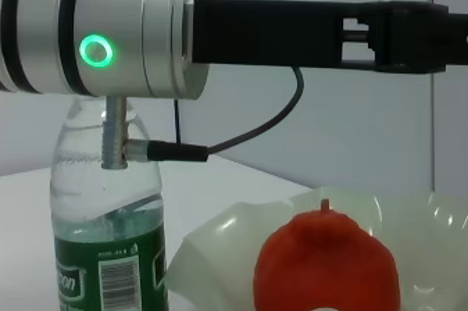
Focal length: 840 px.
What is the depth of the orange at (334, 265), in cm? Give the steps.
Real size ≈ 8.2 cm
Edge pixels: (255, 262), (395, 269)
Size in the image = √((395 − 255)² + (269 − 262)²) = 140 px
Depth = focal length × real size / size in the image = 840 × 8.2 / 140 = 49.2 cm
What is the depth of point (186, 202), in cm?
77.1
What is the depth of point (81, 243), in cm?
43.7
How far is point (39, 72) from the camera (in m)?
0.341
